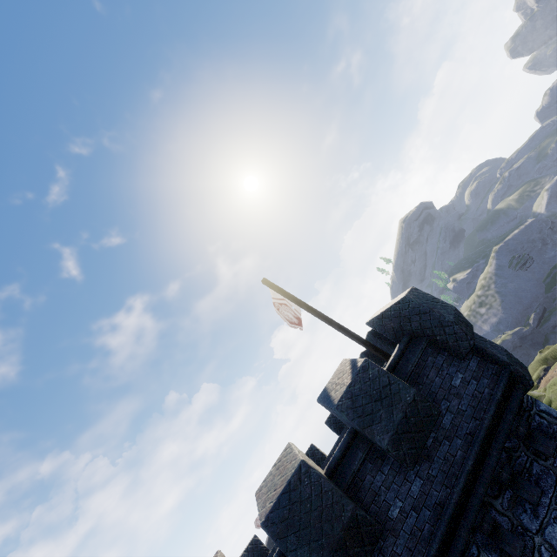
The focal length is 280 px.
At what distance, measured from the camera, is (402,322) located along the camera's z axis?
7.11 meters

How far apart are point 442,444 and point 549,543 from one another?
2.29 meters

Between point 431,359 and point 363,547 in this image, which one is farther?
point 431,359

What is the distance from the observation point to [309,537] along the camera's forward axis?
16.4 feet

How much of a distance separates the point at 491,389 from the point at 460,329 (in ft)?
4.56

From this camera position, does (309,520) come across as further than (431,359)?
No

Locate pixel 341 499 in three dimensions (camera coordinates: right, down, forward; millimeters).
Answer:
(1174, 4123, 5184)

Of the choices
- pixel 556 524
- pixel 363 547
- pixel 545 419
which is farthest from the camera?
pixel 545 419

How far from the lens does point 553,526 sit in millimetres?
5285

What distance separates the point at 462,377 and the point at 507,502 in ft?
7.81

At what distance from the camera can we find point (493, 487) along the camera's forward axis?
5688 mm

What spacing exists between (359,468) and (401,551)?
4.48 feet

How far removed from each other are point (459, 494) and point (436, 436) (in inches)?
38.5

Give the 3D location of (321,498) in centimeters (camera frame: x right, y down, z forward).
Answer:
(81, 414, 524)

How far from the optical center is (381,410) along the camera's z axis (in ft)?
19.1

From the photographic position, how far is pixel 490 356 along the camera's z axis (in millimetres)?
6402

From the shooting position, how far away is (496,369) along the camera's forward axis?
20.7ft

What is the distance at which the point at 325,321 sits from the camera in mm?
8734

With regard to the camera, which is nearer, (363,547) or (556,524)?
(363,547)

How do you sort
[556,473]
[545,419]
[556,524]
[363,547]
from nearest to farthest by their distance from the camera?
1. [363,547]
2. [556,524]
3. [556,473]
4. [545,419]

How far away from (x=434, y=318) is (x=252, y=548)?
566 inches

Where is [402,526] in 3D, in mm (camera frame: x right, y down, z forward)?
(2340, 4671, 5254)

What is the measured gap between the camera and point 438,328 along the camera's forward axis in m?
6.68
